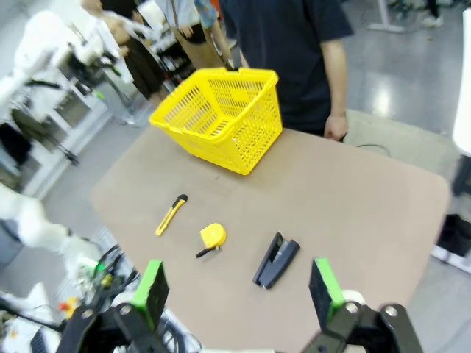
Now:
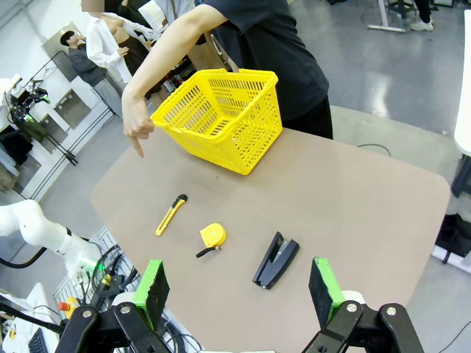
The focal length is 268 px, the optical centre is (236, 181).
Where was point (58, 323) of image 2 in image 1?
[60, 322]
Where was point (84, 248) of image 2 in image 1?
[84, 248]
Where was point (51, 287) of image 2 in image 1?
[52, 287]
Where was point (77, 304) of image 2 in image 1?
[78, 303]
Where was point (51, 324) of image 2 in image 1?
[53, 323]
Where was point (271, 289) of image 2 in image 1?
[271, 289]
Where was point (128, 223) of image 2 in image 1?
[128, 224]
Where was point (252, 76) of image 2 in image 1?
[251, 77]
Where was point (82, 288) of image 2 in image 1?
[82, 288]
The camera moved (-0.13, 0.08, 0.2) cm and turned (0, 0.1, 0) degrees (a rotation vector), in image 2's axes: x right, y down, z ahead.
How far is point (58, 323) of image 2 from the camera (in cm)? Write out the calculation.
In image 1: (60, 322)
Lens distortion: too large to triangulate
Depth ≈ 87.3 cm
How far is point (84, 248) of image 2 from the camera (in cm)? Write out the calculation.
In image 1: (84, 248)
Lens distortion: too large to triangulate
Depth ≈ 95.0 cm
